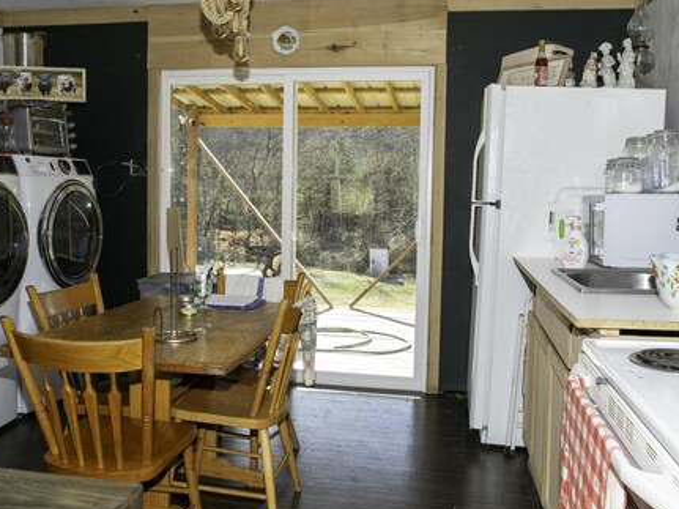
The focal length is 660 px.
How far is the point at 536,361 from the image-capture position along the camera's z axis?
9.15 feet

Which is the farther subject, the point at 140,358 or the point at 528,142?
the point at 528,142

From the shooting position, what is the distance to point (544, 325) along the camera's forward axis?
2633 millimetres

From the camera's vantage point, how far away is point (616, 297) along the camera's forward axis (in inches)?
88.4

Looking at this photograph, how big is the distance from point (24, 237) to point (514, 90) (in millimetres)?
2620

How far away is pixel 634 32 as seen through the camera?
11.8ft

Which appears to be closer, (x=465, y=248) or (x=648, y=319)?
(x=648, y=319)

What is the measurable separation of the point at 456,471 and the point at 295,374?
5.13 feet

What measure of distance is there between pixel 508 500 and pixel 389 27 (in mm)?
2765

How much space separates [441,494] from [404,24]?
8.91 ft

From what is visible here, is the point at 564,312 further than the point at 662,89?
No

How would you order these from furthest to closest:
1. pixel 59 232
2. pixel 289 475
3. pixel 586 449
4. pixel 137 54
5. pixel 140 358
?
pixel 137 54 → pixel 59 232 → pixel 289 475 → pixel 140 358 → pixel 586 449

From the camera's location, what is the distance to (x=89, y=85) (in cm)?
450

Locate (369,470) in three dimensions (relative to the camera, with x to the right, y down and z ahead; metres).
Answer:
(0.14, 0.99, 3.07)

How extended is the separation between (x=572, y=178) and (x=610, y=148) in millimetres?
224

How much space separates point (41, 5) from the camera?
4.31m

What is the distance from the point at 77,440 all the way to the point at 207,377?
0.94m

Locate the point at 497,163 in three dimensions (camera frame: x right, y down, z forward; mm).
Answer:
(785, -456, 3306)

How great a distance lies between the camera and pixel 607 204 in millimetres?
2763

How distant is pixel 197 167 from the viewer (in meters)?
4.55

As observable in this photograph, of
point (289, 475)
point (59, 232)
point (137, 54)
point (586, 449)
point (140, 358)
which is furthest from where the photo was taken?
point (137, 54)

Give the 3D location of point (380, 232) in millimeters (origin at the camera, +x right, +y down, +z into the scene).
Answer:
(270, -147, 4381)

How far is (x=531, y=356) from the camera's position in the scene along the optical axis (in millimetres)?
2946
